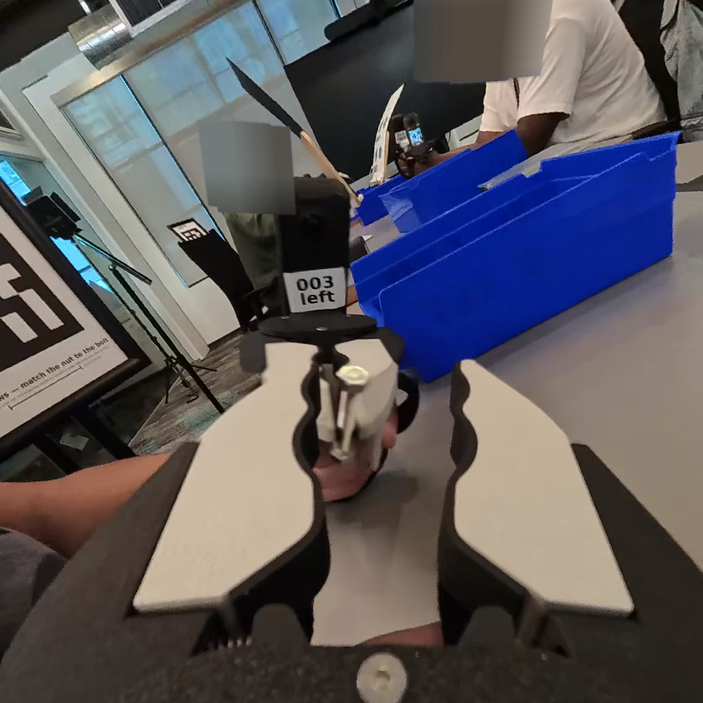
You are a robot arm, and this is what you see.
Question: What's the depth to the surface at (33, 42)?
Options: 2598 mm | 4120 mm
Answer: 4120 mm

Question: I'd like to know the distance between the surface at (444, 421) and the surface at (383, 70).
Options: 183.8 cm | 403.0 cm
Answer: 403.0 cm

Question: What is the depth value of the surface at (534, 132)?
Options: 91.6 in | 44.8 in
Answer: 44.8 in

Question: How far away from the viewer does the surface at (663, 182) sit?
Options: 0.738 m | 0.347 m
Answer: 0.347 m

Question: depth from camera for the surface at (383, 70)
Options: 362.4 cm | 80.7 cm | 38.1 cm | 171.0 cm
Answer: 362.4 cm

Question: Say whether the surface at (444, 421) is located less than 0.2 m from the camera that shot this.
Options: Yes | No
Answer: No

